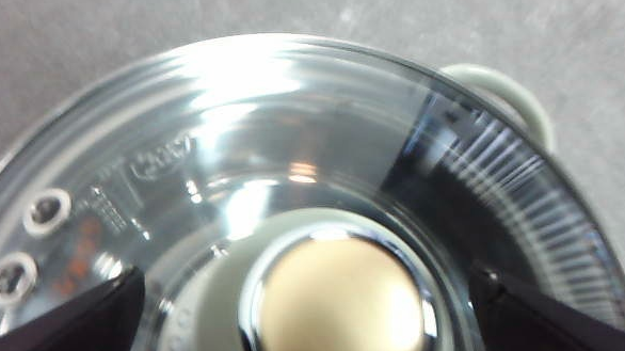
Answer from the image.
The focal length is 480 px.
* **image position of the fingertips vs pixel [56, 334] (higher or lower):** higher
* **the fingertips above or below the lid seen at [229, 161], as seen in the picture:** below
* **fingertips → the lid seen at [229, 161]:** 95 millimeters
